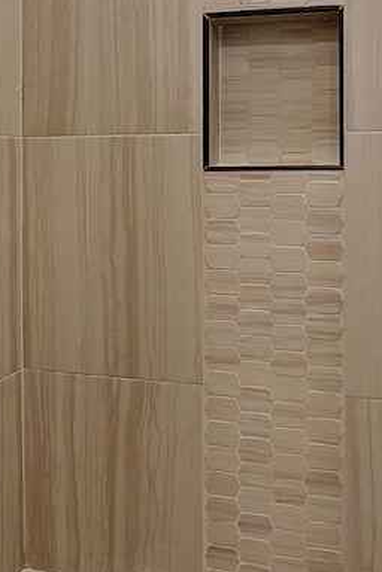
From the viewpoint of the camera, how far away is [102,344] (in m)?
1.84

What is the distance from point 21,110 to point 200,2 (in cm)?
53

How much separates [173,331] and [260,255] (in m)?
0.28

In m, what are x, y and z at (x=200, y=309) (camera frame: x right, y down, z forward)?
(0.02, 0.04, 1.73)

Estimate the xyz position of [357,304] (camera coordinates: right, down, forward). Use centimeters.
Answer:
(36, 3, 161)

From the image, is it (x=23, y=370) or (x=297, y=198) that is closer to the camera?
(x=297, y=198)

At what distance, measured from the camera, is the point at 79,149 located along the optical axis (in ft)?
5.82

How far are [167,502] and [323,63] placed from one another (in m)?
1.08

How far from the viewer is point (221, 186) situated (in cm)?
167

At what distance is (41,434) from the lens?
1.94 m

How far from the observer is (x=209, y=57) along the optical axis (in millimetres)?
1631

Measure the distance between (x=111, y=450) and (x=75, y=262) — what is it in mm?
456

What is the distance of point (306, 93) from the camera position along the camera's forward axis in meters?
1.62

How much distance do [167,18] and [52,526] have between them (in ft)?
4.17

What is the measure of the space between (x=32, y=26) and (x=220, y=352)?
3.00 feet

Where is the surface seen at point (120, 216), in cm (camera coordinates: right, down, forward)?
(-17, -17, 176)

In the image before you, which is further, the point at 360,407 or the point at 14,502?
the point at 14,502

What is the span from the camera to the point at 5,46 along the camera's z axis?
1.73m

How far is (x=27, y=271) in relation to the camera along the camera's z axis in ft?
6.17

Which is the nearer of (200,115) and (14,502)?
(200,115)

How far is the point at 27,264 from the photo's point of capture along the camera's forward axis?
1.88 meters
